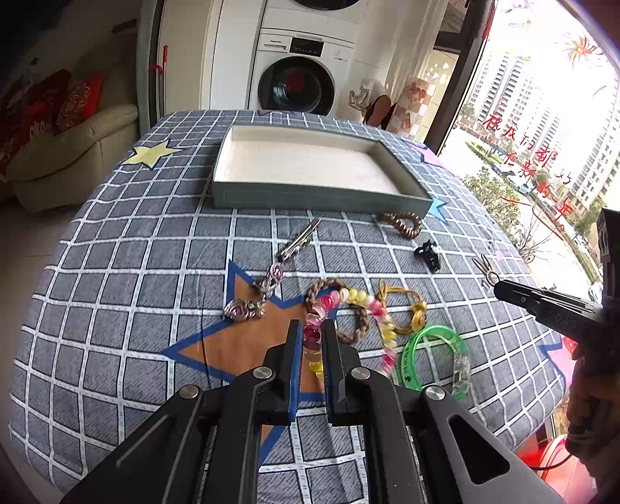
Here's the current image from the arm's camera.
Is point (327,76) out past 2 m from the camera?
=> no
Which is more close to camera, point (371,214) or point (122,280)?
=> point (122,280)
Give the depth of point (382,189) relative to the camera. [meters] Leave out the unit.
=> 0.345
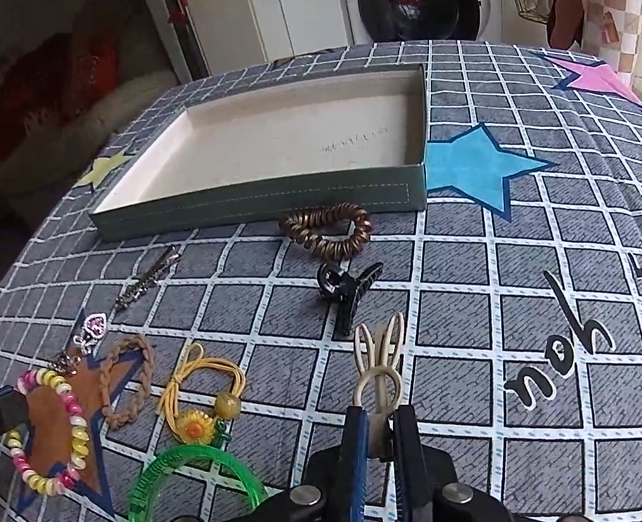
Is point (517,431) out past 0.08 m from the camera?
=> yes
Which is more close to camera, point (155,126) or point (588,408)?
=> point (588,408)
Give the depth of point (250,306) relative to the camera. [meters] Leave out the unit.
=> 0.228
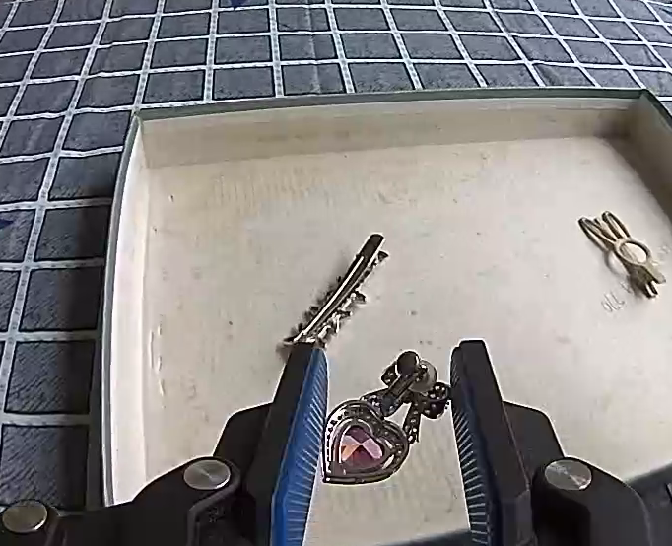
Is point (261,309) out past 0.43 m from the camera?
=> no
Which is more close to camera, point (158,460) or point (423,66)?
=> point (158,460)
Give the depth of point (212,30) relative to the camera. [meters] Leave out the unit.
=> 0.397
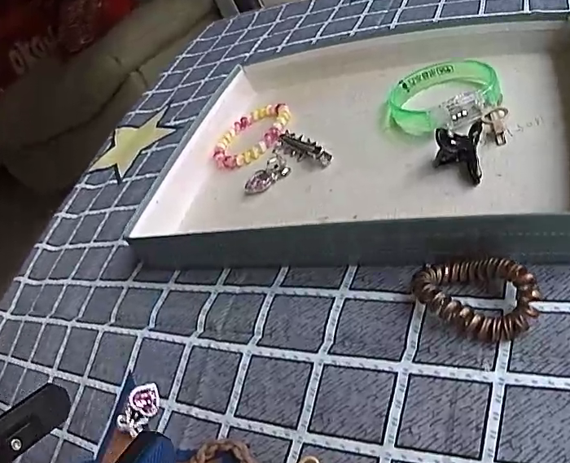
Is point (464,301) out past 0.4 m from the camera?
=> no
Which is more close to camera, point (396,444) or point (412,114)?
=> point (396,444)
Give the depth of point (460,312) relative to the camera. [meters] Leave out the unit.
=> 0.206
